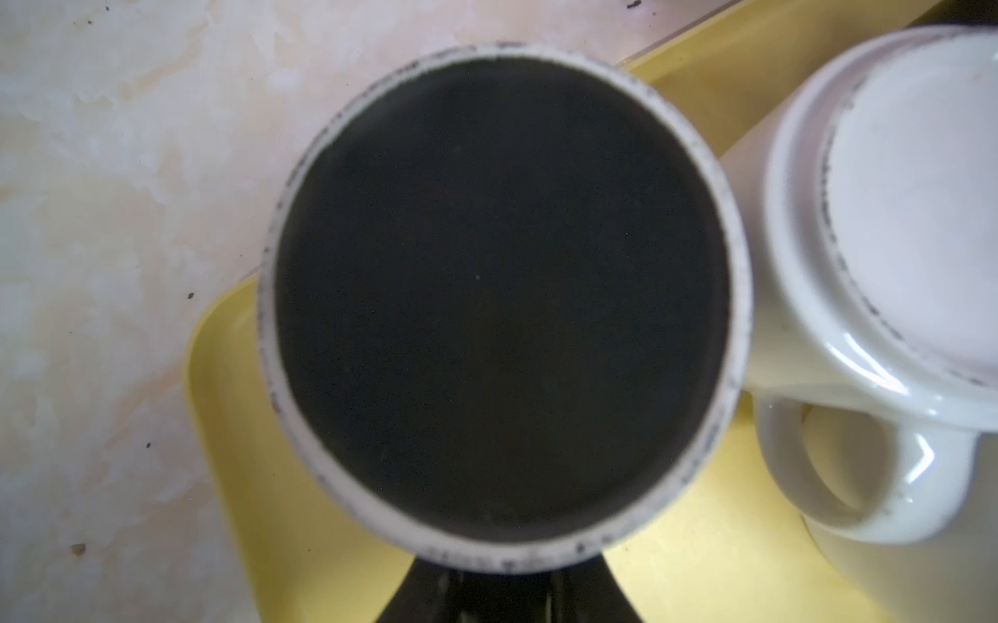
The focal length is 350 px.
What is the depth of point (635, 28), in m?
0.169
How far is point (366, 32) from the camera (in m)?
0.177
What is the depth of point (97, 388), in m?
0.160
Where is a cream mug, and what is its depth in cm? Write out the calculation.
Location: (864, 180)
Endpoints: (859, 45), (859, 541)
Size in pixels = 541 - 45 = 496 px
Physical size ≈ 10.9 cm
Distance = focal length * physical size / size in pixels = 350 * 10.9 / 496 = 7.7 cm
